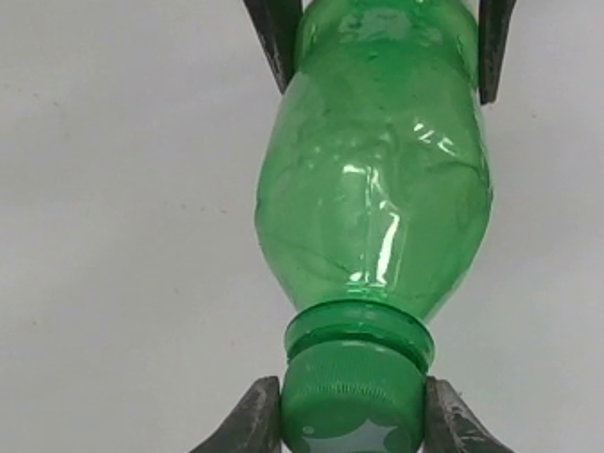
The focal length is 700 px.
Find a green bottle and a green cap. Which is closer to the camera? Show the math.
Green bottle: pixel (371, 213), depth ≈ 15.7 cm
Green cap: pixel (352, 393), depth ≈ 13.5 cm
Compare the depths: 13.5 < 15.7
Closer: green cap
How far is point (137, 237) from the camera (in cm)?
48.8
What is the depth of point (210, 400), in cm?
48.1
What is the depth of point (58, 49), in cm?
49.4
